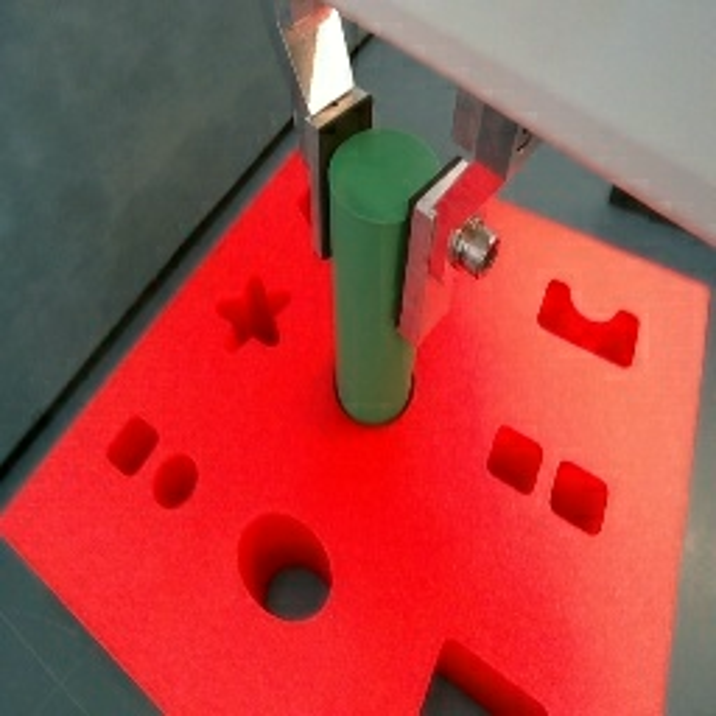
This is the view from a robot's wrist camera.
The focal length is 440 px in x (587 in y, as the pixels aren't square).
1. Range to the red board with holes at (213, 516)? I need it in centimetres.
16.8 centimeters
